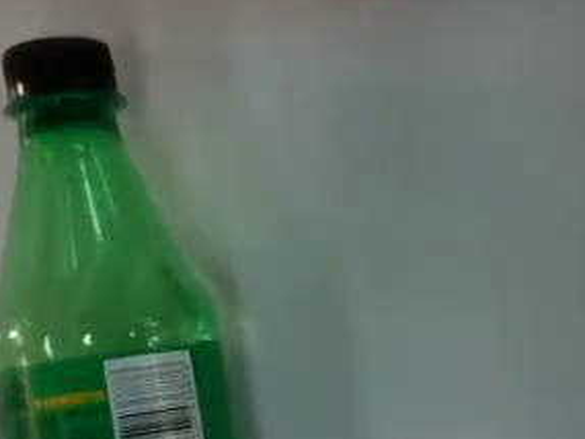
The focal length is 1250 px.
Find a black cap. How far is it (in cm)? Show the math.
Pixel: (48, 66)
Edges: (5, 74), (111, 61)
Apparent size = √((111 − 5)² + (74 − 61)²) = 107 px
True size ≈ 2.8 cm
Distance = focal length × true size ÷ apparent size = 1250 × 2.8 ÷ 107 = 32.7 cm
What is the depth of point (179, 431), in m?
0.32
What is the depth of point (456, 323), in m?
0.36
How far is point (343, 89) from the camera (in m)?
0.37
